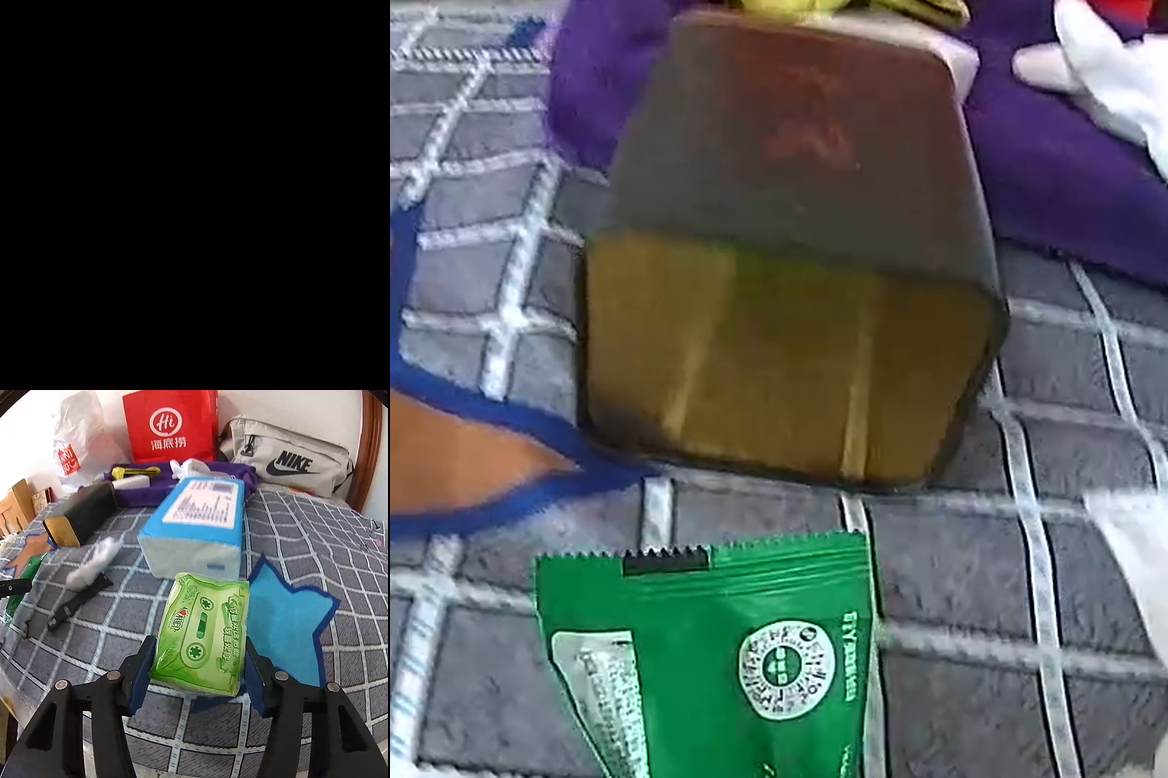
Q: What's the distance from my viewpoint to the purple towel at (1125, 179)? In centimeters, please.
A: Roughly 26.6 centimetres from the viewpoint.
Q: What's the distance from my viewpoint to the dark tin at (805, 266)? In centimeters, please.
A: Roughly 15.7 centimetres from the viewpoint.
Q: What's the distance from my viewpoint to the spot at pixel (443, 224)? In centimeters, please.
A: Roughly 24.1 centimetres from the viewpoint.
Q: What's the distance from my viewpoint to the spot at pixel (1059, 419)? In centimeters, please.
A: Roughly 22.9 centimetres from the viewpoint.
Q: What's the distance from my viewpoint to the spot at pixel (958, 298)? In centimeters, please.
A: Roughly 15.9 centimetres from the viewpoint.
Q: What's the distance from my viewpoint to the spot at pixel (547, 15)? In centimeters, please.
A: Roughly 35.9 centimetres from the viewpoint.
